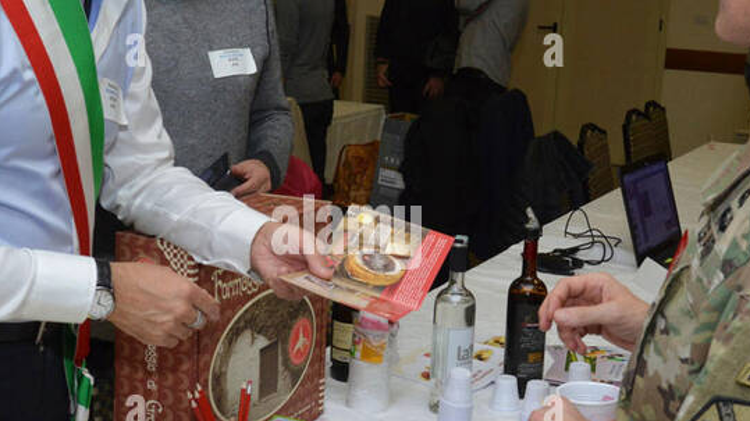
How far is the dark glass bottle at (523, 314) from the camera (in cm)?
233.2
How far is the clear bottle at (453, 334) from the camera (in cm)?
218.6
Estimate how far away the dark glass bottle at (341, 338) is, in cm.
230.7
